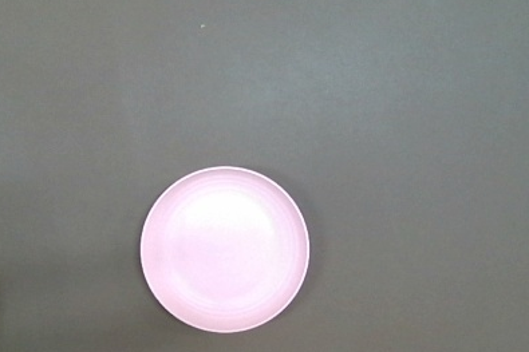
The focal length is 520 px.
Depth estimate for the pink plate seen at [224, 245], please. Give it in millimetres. 620
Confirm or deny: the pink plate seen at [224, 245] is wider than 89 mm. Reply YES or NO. YES
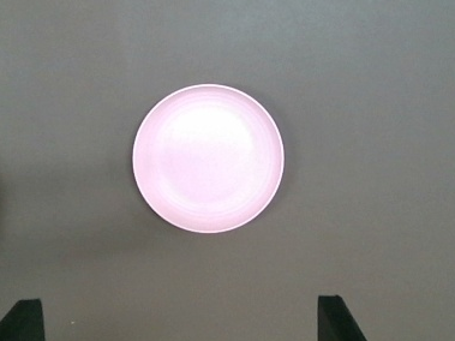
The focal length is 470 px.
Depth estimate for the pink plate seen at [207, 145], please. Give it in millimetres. 619
